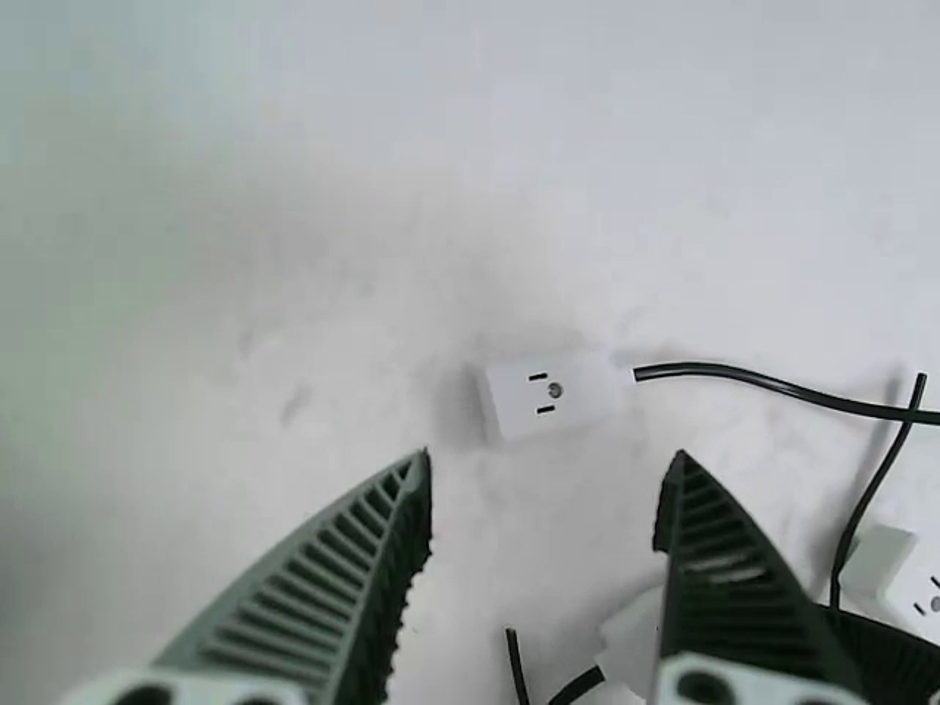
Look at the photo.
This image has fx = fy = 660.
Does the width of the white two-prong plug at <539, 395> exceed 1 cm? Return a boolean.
True
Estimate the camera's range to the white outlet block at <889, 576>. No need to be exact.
About 24 cm
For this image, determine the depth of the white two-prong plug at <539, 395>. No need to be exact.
About 25 cm
